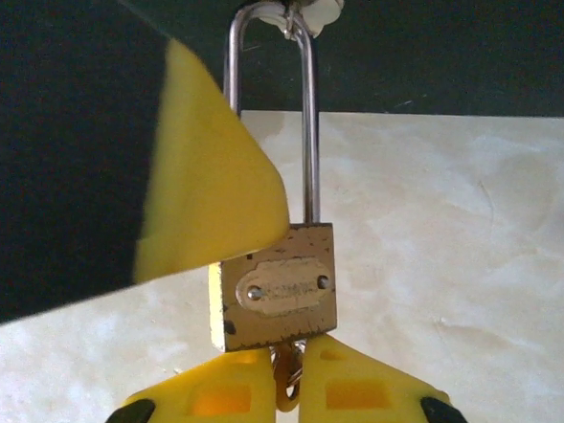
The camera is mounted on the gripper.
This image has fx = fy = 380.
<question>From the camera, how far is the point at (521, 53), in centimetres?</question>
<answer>10.0 cm.</answer>
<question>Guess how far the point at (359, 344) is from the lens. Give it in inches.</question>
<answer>4.8 in.</answer>
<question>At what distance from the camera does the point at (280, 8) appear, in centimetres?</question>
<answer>9.1 cm.</answer>
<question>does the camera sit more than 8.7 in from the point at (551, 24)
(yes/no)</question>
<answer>No.</answer>
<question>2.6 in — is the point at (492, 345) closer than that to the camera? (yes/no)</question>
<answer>No.</answer>
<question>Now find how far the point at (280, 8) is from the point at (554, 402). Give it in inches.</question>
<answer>5.2 in.</answer>
